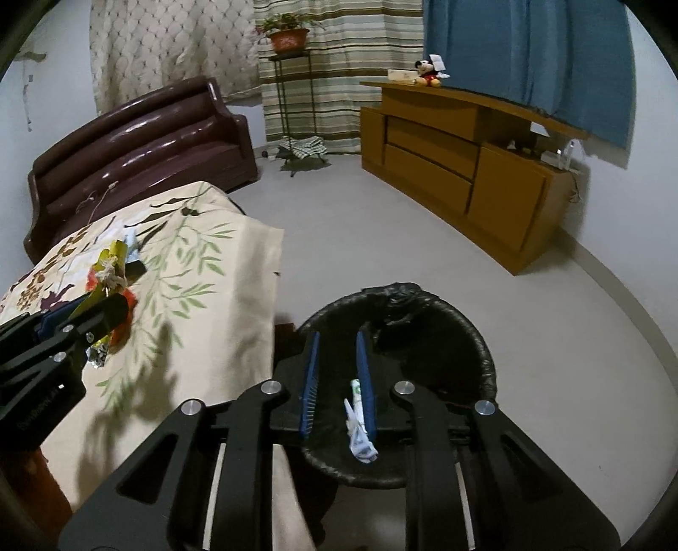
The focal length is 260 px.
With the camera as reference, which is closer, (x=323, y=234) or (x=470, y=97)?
(x=470, y=97)

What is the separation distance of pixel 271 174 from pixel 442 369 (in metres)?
1.973

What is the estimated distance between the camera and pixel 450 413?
66 mm

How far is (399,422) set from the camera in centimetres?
6.5

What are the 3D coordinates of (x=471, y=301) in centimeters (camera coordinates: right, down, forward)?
(51.1, 10.5, 91.7)

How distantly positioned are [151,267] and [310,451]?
0.857 ft

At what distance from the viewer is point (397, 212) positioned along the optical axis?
140.5 cm

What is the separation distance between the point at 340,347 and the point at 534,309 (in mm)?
940

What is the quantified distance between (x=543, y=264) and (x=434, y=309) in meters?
1.160

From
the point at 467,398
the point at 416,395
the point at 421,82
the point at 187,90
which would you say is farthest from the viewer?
the point at 187,90

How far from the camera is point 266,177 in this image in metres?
1.891

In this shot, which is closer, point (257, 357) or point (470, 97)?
point (257, 357)

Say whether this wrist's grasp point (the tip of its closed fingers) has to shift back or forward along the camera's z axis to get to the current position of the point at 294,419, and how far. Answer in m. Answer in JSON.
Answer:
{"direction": "back", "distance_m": 0.063}

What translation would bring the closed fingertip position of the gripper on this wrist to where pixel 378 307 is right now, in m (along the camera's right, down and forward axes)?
(0.050, 0.009, 0.214)

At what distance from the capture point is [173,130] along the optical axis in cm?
159.9

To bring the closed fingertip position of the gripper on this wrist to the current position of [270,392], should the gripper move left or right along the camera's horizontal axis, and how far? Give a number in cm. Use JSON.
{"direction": "left", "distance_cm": 2.3}

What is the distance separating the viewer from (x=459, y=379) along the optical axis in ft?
0.936

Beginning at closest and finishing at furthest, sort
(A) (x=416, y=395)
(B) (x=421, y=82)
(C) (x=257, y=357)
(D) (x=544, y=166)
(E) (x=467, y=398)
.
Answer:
(A) (x=416, y=395) → (C) (x=257, y=357) → (E) (x=467, y=398) → (D) (x=544, y=166) → (B) (x=421, y=82)

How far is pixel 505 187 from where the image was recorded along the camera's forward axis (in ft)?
2.817

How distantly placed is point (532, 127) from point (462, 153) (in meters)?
0.562

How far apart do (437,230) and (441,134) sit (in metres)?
0.488

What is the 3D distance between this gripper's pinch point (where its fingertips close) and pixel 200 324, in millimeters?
120

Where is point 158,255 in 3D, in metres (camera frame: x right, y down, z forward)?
(-0.214, -0.022, 0.257)

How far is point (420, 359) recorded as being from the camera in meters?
0.338

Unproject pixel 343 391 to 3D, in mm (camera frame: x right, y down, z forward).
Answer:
(6, 161, 335)

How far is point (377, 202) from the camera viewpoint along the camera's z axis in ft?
4.876

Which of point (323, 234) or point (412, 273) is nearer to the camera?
point (412, 273)
